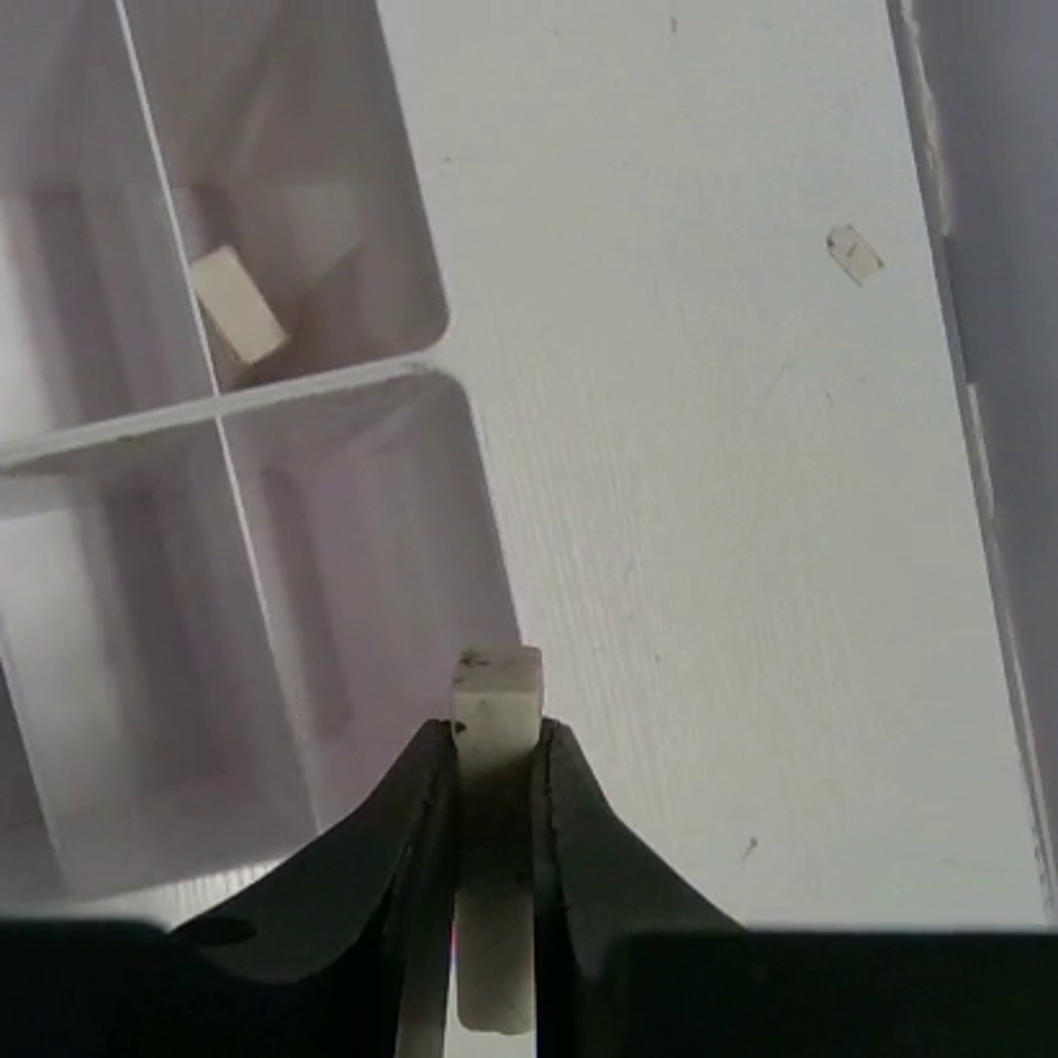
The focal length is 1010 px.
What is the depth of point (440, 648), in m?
0.251
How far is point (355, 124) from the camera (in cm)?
22.6
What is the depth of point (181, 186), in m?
0.314
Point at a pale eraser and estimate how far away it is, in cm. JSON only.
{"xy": [237, 309], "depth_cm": 26.8}
